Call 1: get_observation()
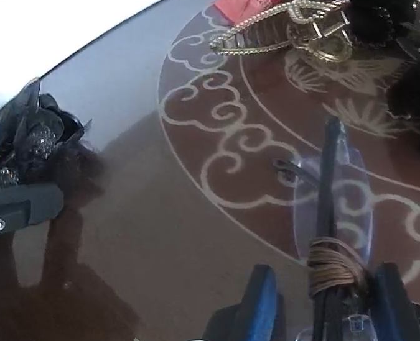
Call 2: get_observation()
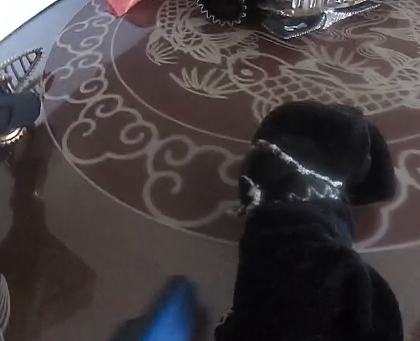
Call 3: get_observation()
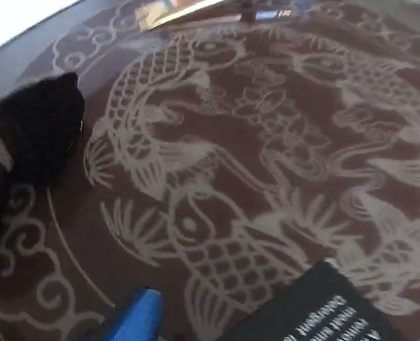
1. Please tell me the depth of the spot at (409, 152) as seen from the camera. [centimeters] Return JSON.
{"result_cm": 18}
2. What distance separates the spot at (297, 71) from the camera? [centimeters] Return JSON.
{"result_cm": 23}
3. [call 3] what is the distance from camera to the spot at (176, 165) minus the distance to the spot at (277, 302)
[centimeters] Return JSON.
{"result_cm": 8}
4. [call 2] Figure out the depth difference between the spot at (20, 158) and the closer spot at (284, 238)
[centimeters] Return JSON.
{"result_cm": 9}
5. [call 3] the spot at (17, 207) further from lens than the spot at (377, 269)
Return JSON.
{"result": true}
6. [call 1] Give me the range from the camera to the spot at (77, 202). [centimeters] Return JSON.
{"result_cm": 18}
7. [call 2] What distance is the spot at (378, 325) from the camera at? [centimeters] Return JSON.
{"result_cm": 9}
